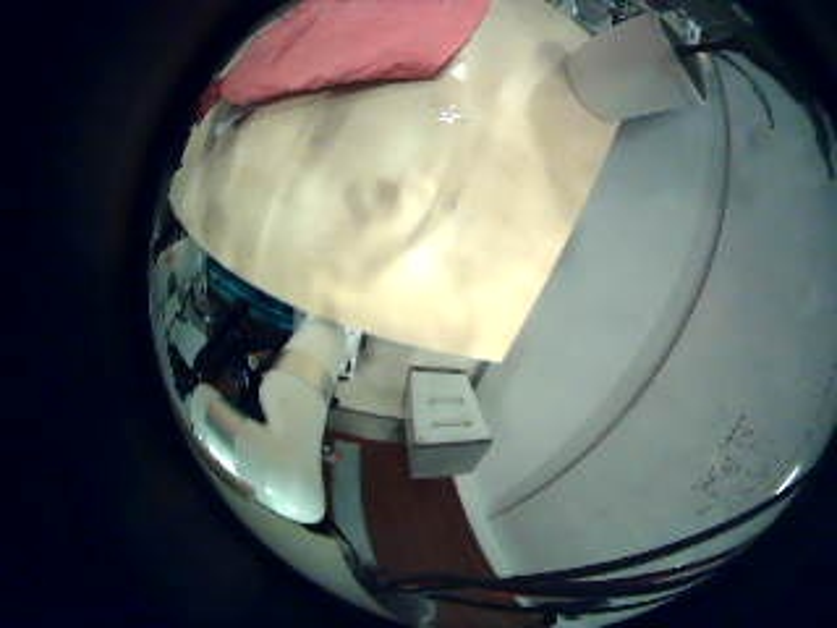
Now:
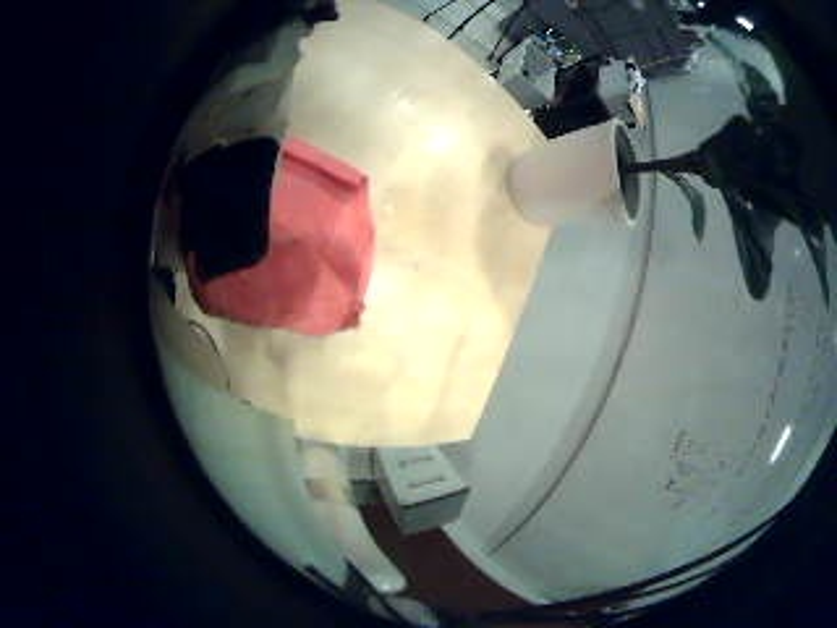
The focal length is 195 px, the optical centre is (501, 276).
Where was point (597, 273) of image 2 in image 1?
[670, 214]
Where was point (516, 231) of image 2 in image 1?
[577, 117]
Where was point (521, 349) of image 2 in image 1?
[577, 293]
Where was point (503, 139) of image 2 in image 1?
[556, 37]
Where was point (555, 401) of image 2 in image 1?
[606, 355]
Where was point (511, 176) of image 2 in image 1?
[567, 66]
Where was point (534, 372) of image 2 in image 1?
[587, 320]
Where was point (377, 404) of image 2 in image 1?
[399, 276]
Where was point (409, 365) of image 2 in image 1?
[443, 231]
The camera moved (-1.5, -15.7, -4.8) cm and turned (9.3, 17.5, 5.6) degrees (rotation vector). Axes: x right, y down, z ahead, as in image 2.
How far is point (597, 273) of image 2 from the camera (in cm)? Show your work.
In image 1: (670, 214)
Lens distortion: too large to triangulate
Depth ≈ 80.0 cm
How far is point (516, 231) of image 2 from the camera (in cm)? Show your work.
In image 1: (577, 117)
Lens distortion: too large to triangulate
Depth ≈ 40.3 cm
